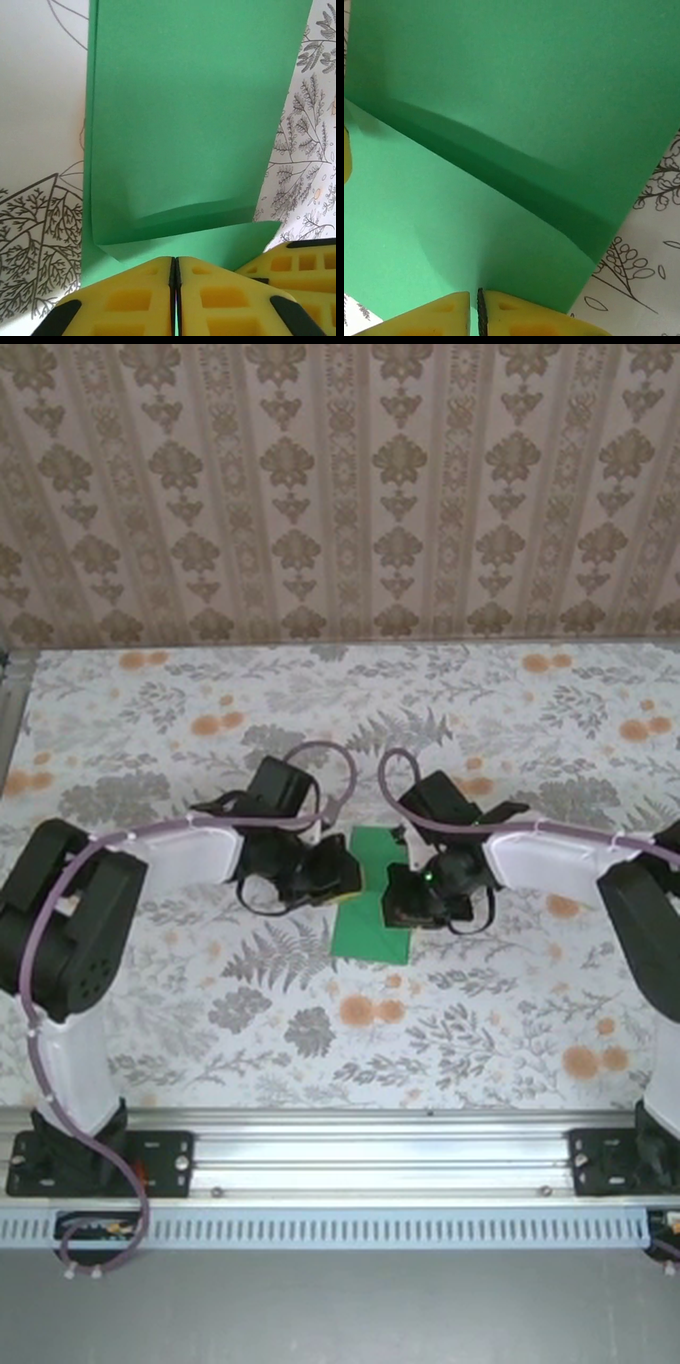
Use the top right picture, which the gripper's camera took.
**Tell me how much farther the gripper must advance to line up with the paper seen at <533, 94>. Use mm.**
9

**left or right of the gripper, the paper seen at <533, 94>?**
right

